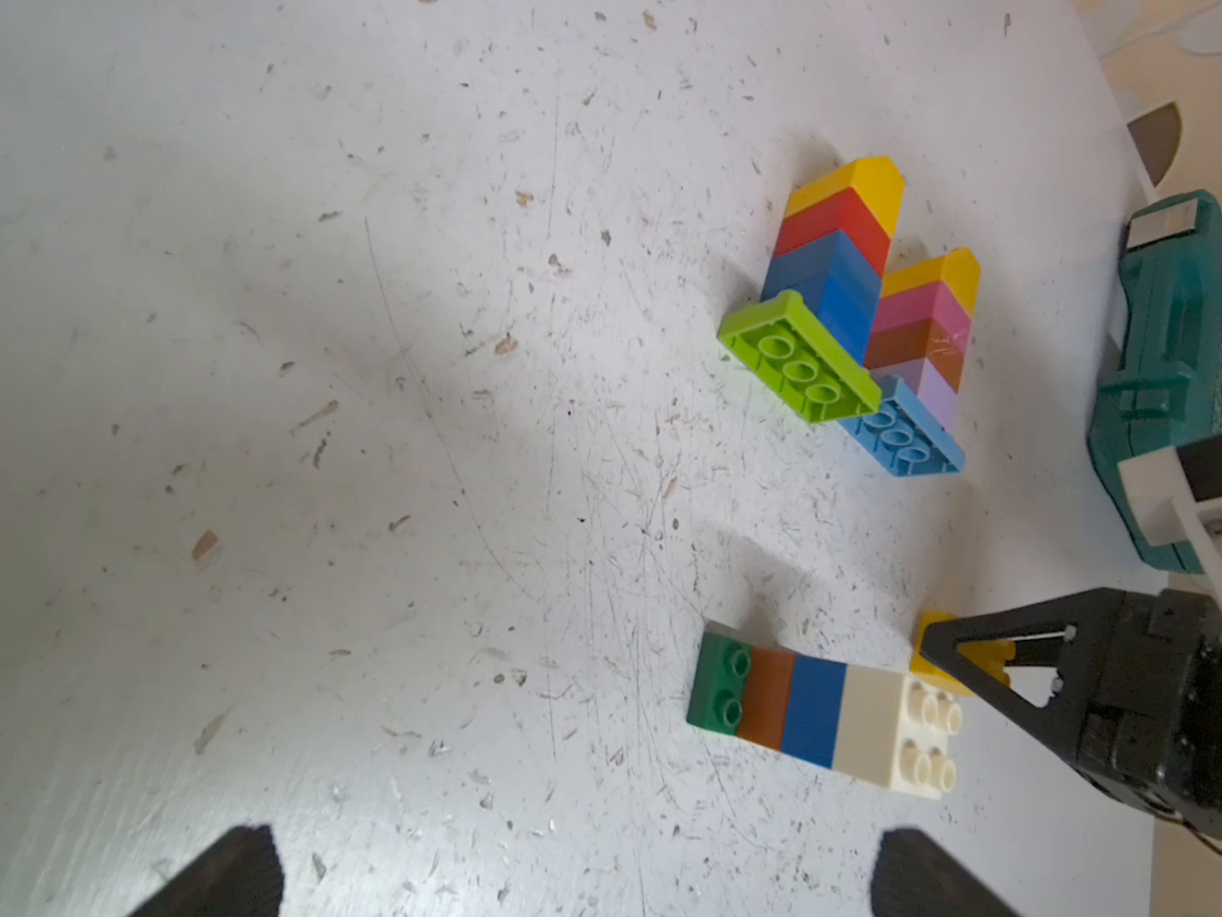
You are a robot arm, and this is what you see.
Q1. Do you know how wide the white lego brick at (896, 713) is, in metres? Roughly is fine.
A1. Roughly 0.04 m.

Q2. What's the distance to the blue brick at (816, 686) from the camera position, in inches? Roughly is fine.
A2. It's about 8 in away.

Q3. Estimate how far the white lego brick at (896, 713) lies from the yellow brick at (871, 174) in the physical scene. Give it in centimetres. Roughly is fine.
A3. I get 19 cm.

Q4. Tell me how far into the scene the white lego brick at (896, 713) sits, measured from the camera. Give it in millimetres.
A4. 180 mm.

